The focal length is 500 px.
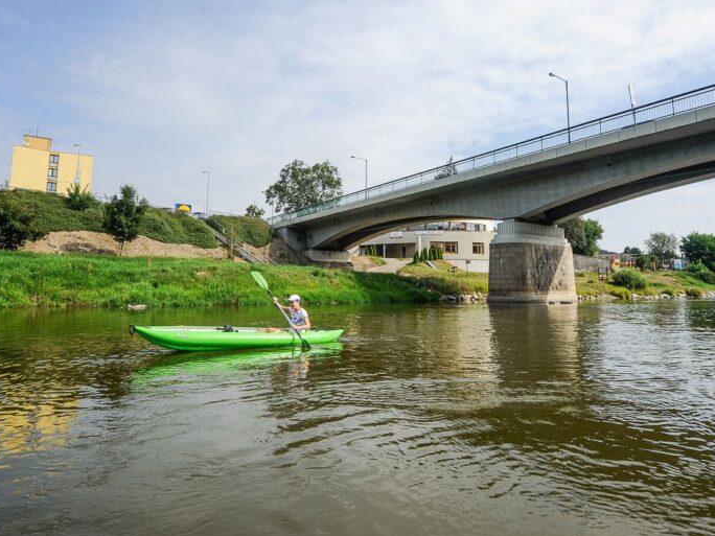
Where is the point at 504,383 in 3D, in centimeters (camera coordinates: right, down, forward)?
(255, 200, 848)

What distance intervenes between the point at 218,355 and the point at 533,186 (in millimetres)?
28778

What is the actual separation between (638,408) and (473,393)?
7.80 feet

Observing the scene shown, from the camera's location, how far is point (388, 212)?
47.9 metres

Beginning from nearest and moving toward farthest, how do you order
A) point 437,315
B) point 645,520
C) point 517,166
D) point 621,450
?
point 645,520
point 621,450
point 437,315
point 517,166

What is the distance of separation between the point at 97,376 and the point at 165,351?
3069mm

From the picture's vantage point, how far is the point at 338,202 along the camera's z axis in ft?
175

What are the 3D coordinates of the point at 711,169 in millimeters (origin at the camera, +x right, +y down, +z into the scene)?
(20572, -5712, 27395)

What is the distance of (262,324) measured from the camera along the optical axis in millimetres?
19574

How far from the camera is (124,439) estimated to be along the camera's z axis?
582 centimetres

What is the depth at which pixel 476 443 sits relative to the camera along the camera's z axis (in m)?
5.44

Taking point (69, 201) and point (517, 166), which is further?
point (69, 201)

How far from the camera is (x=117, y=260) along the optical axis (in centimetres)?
3601

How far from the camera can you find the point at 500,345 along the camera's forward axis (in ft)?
44.7

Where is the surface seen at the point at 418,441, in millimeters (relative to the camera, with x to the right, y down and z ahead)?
(689, 1930, 5544)

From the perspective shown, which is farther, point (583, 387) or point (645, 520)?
point (583, 387)

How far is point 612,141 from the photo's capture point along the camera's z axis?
27016 millimetres

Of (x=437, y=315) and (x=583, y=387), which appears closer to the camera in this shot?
(x=583, y=387)

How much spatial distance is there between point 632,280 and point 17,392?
5906 cm

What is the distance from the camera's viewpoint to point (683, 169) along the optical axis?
2856 centimetres

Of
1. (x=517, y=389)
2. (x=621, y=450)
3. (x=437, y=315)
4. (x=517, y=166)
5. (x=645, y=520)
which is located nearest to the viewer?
(x=645, y=520)

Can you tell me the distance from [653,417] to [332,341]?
8.87 metres

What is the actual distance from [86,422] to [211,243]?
52.5 meters
